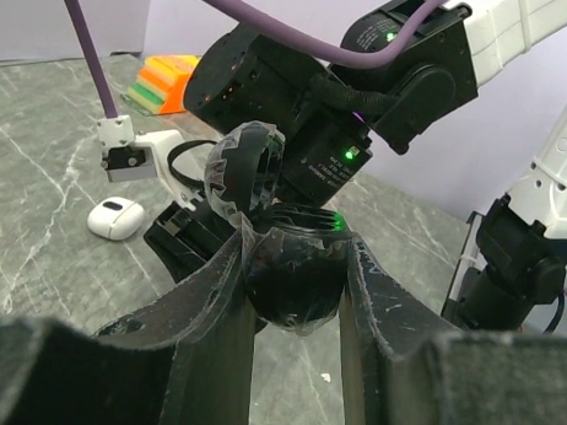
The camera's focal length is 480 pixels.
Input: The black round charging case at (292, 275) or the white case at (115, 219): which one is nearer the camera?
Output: The black round charging case
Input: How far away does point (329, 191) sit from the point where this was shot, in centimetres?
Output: Roughly 30.7 cm
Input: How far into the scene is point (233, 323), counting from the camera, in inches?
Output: Roughly 4.1 in
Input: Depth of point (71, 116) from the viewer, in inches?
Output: Roughly 26.2 in
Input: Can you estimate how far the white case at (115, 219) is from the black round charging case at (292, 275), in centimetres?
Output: Roughly 40.7 cm
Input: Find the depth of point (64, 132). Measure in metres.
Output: Roughly 0.626 m
